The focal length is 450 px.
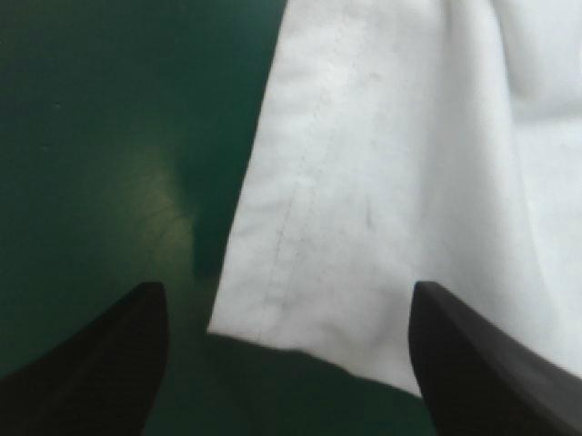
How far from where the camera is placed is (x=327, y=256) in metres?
0.14

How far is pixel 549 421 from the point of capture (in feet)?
0.20

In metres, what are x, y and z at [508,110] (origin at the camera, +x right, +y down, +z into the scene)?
(0.059, -0.023, 0.120)

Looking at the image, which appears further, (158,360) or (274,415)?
(274,415)

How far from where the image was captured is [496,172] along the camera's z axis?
12.3cm

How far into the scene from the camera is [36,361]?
0.261 feet

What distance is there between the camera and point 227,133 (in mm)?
128

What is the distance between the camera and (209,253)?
0.14m

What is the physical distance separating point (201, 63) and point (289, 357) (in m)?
0.09

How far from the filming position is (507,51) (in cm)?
11.8

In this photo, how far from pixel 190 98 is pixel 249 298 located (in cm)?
6.3

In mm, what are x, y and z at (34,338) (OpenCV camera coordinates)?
(-84, 47, 150)

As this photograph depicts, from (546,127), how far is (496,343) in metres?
0.07

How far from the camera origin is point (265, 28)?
0.394 feet

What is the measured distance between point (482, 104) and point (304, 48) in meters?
0.05

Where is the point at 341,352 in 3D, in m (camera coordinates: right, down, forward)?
(0.017, 0.050, 0.143)

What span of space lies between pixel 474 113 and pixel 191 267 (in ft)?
0.30

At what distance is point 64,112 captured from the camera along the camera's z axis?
131 millimetres
